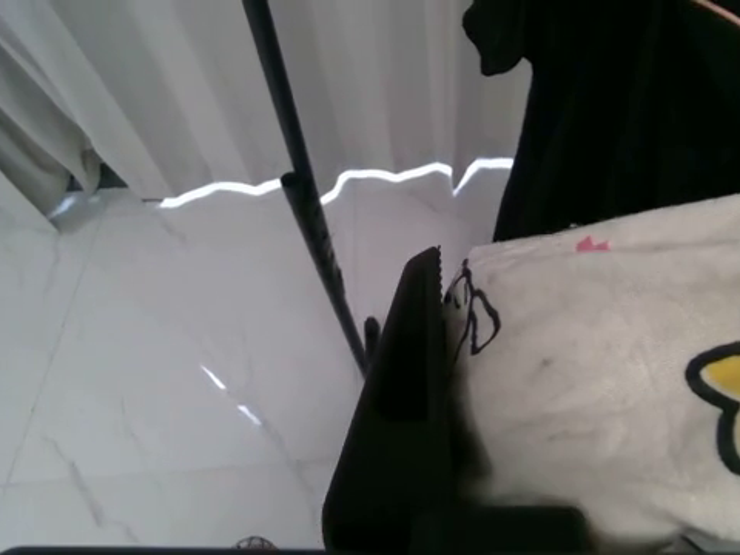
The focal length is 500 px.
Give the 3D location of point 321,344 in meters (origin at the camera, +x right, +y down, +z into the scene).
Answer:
(-0.119, 0.173, 1.291)

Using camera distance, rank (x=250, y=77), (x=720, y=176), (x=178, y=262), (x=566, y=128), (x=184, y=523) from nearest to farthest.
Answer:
1. (x=720, y=176)
2. (x=566, y=128)
3. (x=184, y=523)
4. (x=250, y=77)
5. (x=178, y=262)

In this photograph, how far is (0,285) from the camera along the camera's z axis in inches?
59.77

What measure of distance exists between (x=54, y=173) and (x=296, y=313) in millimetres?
862

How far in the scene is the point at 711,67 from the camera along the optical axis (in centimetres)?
43.2

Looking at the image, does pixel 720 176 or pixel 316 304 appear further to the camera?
pixel 316 304

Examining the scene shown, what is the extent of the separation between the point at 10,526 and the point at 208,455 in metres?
0.433

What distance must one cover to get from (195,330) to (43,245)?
2.015ft

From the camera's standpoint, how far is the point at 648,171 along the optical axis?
1.810 ft

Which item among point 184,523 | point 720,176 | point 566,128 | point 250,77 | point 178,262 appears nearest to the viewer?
point 720,176

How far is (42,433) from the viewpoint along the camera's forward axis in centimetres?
124.7

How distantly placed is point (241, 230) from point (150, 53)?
51.3 centimetres

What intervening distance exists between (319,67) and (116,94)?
20.15 inches

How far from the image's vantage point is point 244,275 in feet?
4.715

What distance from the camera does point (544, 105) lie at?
60.7 centimetres

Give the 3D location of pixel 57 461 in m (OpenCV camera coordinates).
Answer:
(-0.715, 0.426, 1.203)

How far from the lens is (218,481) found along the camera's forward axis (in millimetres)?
1129

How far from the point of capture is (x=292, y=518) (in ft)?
3.510

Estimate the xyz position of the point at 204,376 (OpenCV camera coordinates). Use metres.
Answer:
(-0.407, 0.249, 1.278)

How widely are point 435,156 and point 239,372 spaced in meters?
0.842

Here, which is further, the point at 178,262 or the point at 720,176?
the point at 178,262

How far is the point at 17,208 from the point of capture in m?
1.516

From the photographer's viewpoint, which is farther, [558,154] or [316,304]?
[316,304]
